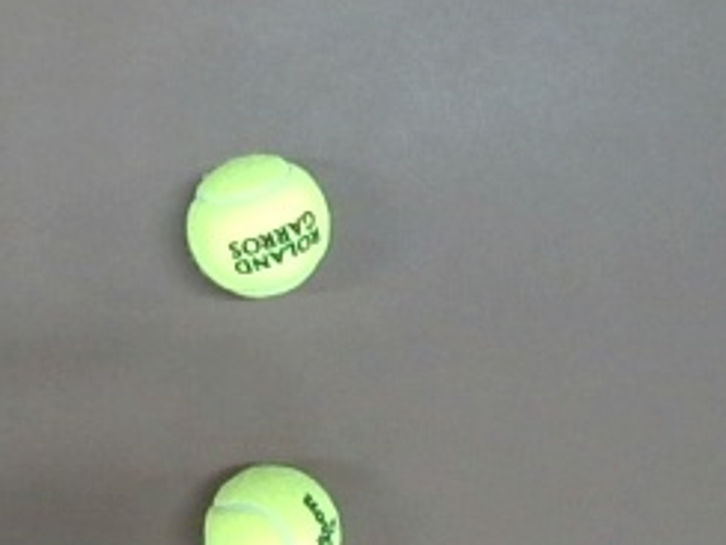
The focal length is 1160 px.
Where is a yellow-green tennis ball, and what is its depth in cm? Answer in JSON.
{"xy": [260, 212], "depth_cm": 52.6}
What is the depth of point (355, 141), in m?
0.577
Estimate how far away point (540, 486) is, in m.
0.594
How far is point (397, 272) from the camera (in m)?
0.584
